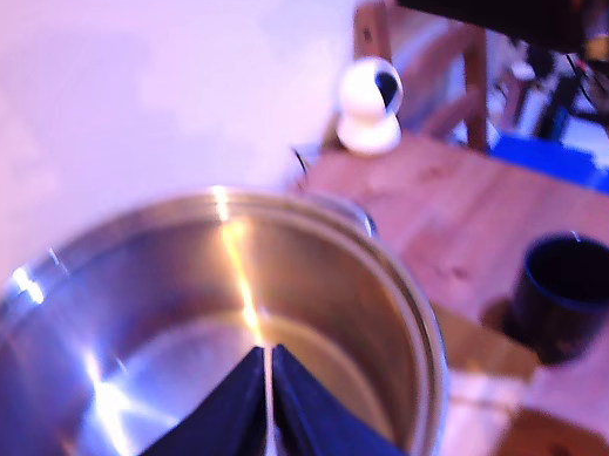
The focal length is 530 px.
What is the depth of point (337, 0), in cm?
67.2
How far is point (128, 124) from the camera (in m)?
0.487
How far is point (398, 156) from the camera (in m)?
0.731
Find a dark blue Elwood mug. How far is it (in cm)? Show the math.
Position in the image: (561, 281)
Edges: (544, 362), (584, 237)
Size in the image = √((584 − 544)² + (362 − 237)²) = 131 px
Actual size ≈ 12.2 cm
Depth = focal length × actual size / size in the image = 530 × 12.2 / 131 = 49.4 cm
